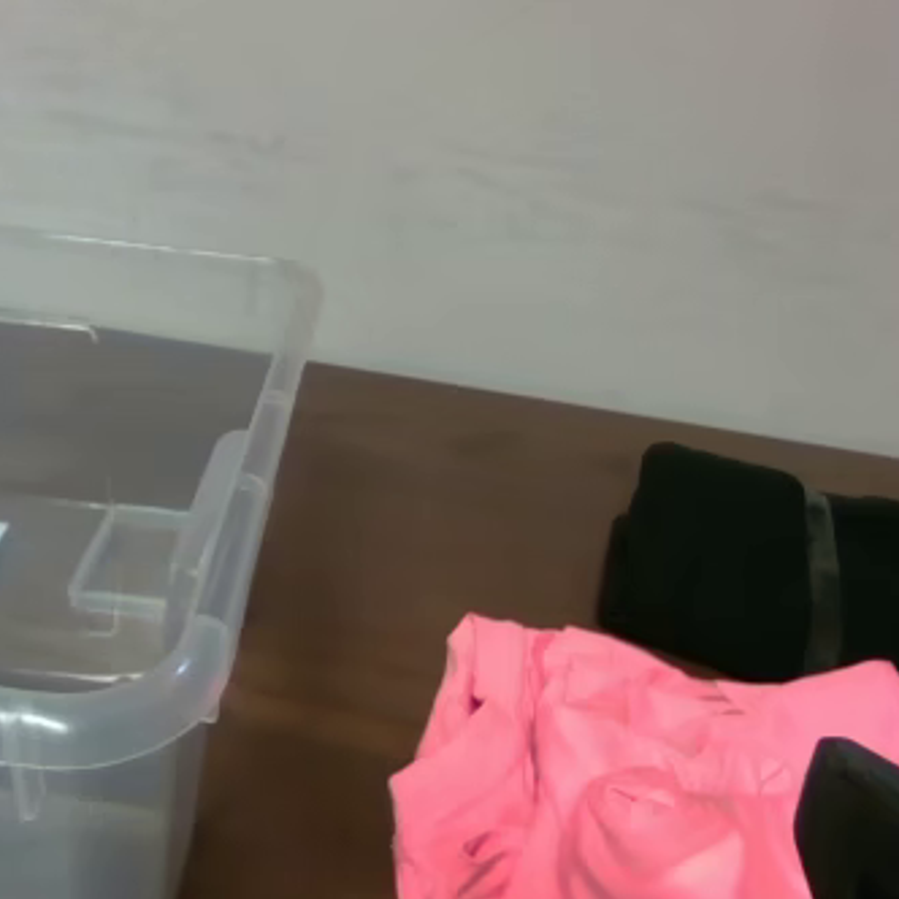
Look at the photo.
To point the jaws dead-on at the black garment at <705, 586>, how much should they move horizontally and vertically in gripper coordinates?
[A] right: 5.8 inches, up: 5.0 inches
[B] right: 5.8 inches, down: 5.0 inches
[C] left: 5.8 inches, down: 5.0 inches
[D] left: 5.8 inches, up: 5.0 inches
B
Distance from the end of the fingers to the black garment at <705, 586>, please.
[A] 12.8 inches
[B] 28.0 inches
A
